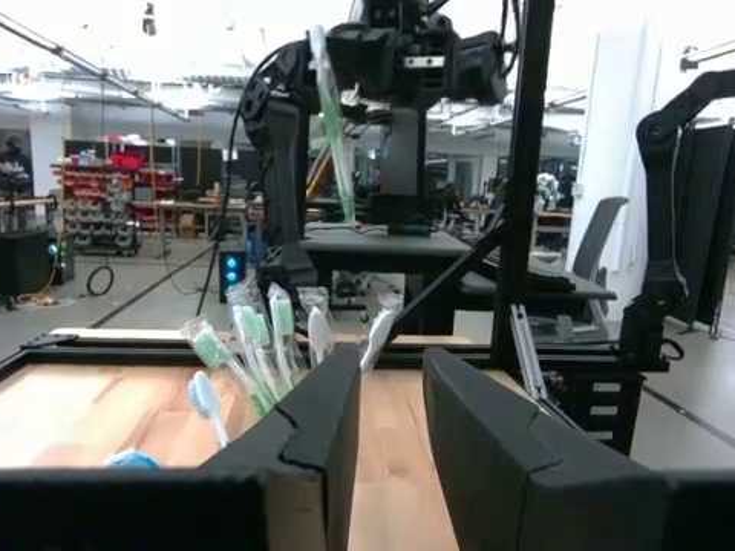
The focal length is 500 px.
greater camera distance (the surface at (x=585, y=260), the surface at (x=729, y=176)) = the surface at (x=729, y=176)
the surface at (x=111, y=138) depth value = 4.3 metres
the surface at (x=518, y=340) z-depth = 0.7 metres
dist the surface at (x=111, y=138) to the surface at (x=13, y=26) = 1.2 metres
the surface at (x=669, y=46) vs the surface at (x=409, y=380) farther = the surface at (x=669, y=46)
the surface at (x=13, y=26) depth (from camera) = 4.0 metres
